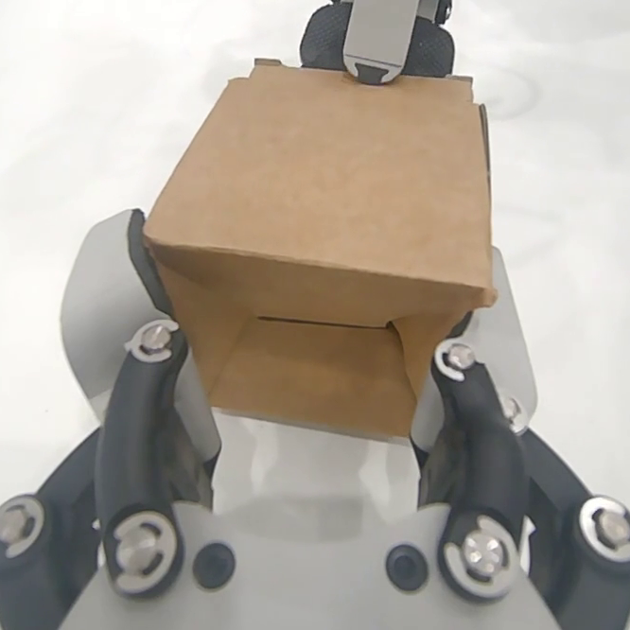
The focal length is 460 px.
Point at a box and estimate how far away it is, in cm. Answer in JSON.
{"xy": [319, 228], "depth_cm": 9.8}
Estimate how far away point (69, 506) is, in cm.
7.6
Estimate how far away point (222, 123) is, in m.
0.13
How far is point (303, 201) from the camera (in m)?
0.10
